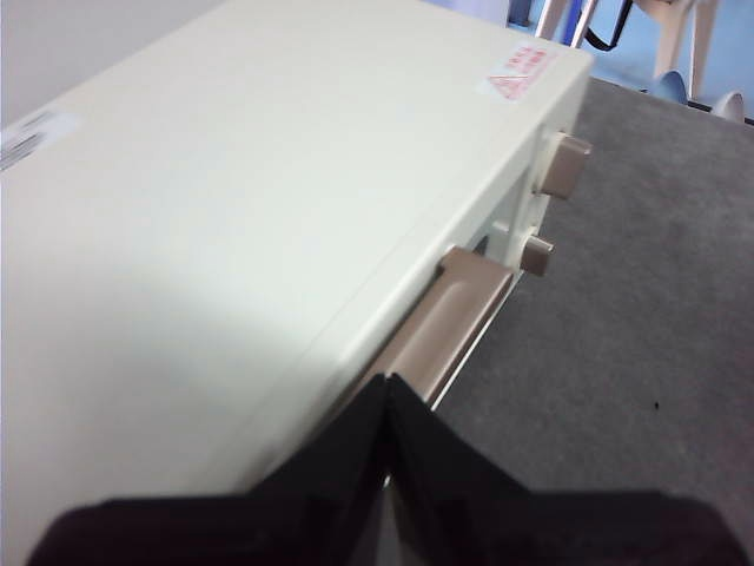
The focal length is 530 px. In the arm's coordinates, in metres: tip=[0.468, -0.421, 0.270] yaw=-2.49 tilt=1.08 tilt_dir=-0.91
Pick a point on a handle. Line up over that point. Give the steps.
Handle: at (454, 320)
Going straight down, the gripper lands at: (393, 461)
Offset right in the image ≈ 0.022 m
Offset up in the image ≈ 0.051 m
Image right, in the arm's axes = (cos(yaw), sin(yaw)) = (cos(-2.49), sin(-2.49)) = (-0.795, -0.606)
Image up, in the arm's axes = (-sin(yaw), cos(yaw)) = (0.606, -0.795)
Move = offset right · image right + offset up · image up = 0.022 · (-0.795, -0.606) + 0.051 · (0.606, -0.795) = (0.013, -0.054) m
New position = tip + move = (0.468, -0.421) + (0.013, -0.054) = (0.481, -0.475) m
Distance to move = √(0.013² + (-0.054)²) = 0.056 m
Already lined up (within 0.02 m)? 0.056 ≥ 0.02, so no
